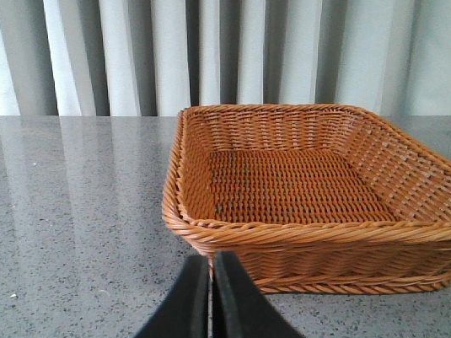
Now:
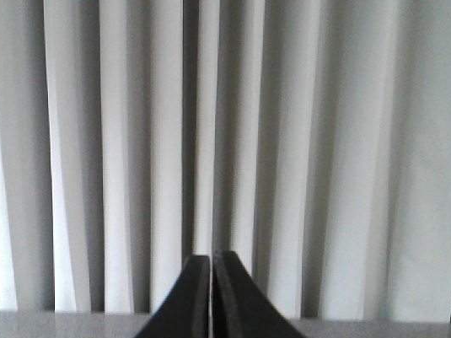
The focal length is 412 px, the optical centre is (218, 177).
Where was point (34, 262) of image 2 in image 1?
[30, 63]
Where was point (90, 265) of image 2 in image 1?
[90, 66]
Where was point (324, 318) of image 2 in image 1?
hidden
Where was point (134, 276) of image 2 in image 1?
[137, 77]
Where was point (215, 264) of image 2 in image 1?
on the gripper
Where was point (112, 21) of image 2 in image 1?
out of view
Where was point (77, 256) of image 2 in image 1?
[75, 52]
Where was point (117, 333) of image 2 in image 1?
[124, 126]
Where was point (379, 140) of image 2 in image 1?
out of view
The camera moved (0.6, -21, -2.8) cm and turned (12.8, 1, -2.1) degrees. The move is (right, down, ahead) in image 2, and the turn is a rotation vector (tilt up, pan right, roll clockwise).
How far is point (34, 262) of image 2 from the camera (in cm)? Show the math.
Match in image 1: (30, 63)
Lens distortion: small
Without the rotation = (30, 63) rotated by (-12.8, -1, 2.1) degrees = (31, 151)
Disparity in y = 151 - 262 = -111 px
Pixels from centre = 151 - 177 = -26 px
Depth = (focal length * move down - pixels from centre * move ahead) / disparity = (412 * (-21) - (-26) * (-2.8)) / (-111) = (-8652 - 72.8) / (-111) = -8724.8 / (-111) = 78.6 cm
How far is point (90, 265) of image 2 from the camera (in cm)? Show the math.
Match in image 1: (90, 66)
Lens distortion: small
Without the rotation = (90, 66) rotated by (-12.8, -1, 2.1) degrees = (89, 156)
Disparity in y = 156 - 265 = -109 px
Pixels from centre = 156 - 177 = -21 px
Depth = (focal length * move down - pixels from centre * move ahead) / disparity = (412 * (-21) - (-21) * (-2.8)) / (-109) = (-8652 - 58.8) / (-109) = -8710.8 / (-109) = 79.9 cm
